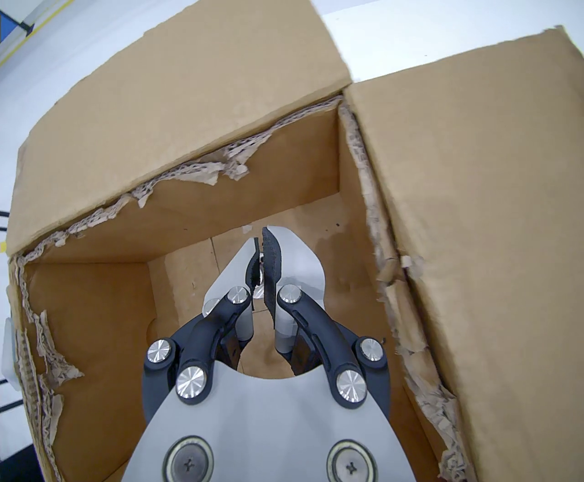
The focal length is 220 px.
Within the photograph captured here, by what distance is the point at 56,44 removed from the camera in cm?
177.7

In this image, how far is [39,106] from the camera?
1.755 meters

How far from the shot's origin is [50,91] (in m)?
1.732

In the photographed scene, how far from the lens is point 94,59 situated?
61.03 inches

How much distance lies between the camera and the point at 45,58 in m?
1.825
